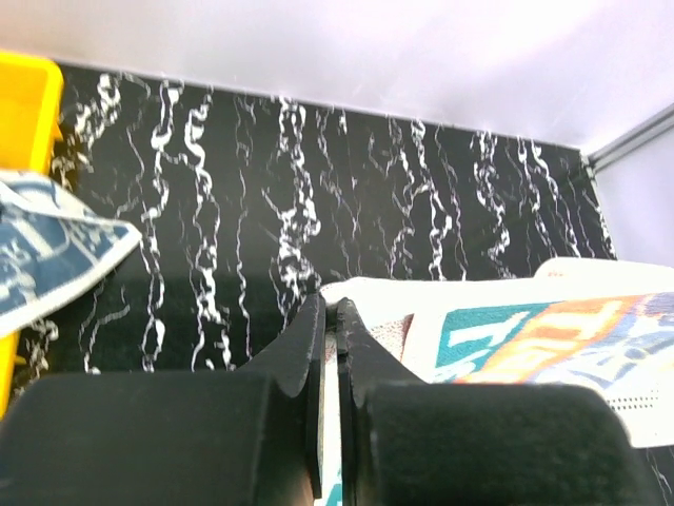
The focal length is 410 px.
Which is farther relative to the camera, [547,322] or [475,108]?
[475,108]

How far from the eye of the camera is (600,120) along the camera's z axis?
73.6cm

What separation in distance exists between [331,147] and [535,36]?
30.8 cm

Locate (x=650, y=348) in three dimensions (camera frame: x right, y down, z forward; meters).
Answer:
(0.176, 0.052, 0.229)

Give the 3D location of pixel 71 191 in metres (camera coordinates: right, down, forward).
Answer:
(-0.299, -0.073, 0.454)

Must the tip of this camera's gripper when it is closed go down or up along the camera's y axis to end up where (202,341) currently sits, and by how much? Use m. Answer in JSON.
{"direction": "down", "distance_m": 0.073}

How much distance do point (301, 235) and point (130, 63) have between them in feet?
1.018

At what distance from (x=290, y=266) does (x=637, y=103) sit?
26.12 inches

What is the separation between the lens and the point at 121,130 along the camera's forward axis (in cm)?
49.9

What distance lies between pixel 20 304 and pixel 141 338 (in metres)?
0.114

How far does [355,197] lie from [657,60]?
1.622ft

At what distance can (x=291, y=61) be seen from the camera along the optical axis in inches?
21.34

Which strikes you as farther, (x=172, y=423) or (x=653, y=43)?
(x=653, y=43)

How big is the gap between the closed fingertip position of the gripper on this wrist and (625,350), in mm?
189

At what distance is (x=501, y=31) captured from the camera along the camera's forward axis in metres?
0.526

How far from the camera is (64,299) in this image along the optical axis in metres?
0.376

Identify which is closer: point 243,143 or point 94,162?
point 94,162

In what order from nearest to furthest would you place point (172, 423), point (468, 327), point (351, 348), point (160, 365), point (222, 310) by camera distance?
point (172, 423)
point (351, 348)
point (468, 327)
point (160, 365)
point (222, 310)

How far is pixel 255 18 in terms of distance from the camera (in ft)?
1.561

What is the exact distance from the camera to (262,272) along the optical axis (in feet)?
1.637

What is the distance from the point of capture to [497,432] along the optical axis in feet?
0.104

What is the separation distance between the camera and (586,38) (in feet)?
1.806

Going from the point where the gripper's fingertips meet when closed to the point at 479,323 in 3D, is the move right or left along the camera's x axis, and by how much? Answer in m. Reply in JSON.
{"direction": "right", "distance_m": 0.066}

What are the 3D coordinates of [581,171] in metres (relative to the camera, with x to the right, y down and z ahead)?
(0.473, -0.166, 0.791)

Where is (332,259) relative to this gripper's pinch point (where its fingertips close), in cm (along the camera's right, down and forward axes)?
(-0.6, -1.5, 38.8)

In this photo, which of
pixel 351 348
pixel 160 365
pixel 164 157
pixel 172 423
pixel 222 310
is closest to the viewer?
pixel 172 423

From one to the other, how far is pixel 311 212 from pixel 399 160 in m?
0.180
